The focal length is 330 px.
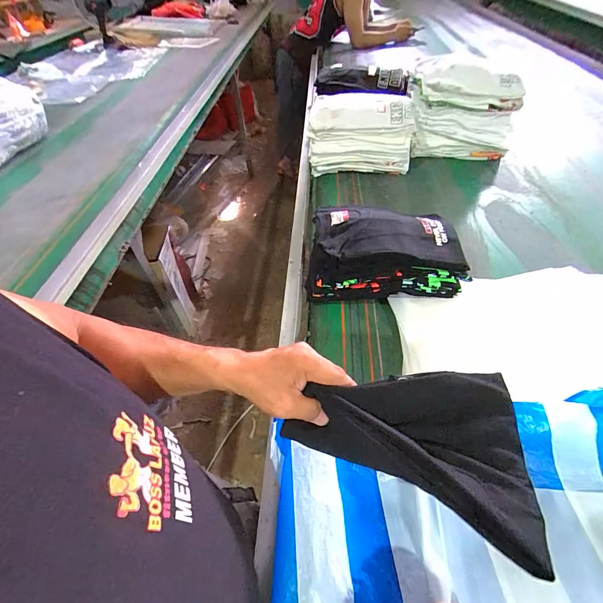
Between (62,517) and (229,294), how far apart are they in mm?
1775

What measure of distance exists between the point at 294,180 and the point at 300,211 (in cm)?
185.4

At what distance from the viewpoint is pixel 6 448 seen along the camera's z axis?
15.1 centimetres

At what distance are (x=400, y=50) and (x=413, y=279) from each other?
2.186 metres

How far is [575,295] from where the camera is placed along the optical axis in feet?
2.111

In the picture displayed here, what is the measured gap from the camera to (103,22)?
1975 mm

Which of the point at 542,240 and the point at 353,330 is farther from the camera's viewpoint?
the point at 542,240

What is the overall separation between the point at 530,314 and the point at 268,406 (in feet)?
1.853

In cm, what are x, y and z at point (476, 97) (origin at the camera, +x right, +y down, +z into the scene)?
(48.5, -56.7, 90.9)

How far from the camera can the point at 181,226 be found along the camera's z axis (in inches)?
80.56

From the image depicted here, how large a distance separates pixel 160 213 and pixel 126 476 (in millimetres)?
2255

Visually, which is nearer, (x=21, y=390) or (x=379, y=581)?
(x=21, y=390)

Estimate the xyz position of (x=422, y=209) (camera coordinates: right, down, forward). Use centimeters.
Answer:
(31.6, -24.0, 85.7)

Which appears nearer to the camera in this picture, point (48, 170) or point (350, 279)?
point (350, 279)

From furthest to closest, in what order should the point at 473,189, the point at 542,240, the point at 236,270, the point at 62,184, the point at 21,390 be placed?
the point at 236,270
the point at 62,184
the point at 473,189
the point at 542,240
the point at 21,390

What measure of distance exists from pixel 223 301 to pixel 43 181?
3.209 feet

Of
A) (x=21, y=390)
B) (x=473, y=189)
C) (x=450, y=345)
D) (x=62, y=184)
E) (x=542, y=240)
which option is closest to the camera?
(x=21, y=390)

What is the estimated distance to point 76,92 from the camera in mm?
1608

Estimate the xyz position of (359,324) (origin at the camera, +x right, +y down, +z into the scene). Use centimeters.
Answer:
(11.2, 4.3, 63.0)

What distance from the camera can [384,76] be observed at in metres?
1.079

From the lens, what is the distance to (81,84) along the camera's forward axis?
165.1 cm

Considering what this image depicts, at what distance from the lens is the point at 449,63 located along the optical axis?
900 mm

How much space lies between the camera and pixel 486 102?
3.002ft
